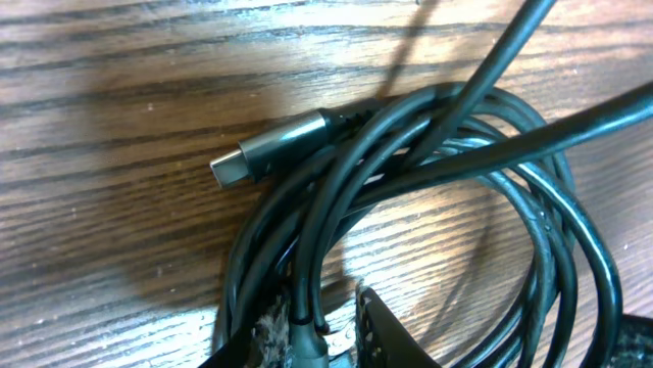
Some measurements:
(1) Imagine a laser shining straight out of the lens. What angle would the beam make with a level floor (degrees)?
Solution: 63°
